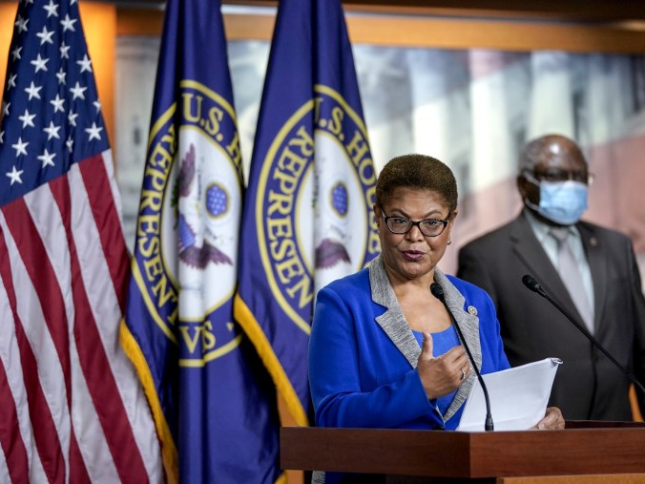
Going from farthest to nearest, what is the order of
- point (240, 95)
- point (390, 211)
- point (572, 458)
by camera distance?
point (240, 95) > point (390, 211) > point (572, 458)

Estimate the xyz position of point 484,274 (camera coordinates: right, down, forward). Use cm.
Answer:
(65, 13, 881)

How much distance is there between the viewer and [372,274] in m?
5.36

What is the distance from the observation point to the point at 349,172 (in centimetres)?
897

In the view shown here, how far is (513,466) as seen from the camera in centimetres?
424

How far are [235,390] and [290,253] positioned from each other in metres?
0.61

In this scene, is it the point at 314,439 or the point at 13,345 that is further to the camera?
the point at 13,345

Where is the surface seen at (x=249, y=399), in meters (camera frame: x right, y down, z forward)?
(-0.29, 0.63, 8.72)

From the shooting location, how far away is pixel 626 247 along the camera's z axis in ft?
30.0

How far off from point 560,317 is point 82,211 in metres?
1.95

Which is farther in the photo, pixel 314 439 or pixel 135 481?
pixel 135 481

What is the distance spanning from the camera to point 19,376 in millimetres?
8129

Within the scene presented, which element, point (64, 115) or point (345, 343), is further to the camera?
point (64, 115)

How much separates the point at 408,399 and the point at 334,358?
39 cm

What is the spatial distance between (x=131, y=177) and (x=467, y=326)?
446 cm

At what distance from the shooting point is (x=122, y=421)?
8.48m

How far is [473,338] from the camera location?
5307 mm

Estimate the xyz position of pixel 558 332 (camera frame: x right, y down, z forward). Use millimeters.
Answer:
(942, 361, 8692)

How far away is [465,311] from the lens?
213 inches

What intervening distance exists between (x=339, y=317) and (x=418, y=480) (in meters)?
0.67

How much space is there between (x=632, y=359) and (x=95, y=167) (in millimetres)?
2309

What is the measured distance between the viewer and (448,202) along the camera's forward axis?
17.5ft

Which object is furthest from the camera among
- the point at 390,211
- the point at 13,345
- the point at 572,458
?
the point at 13,345
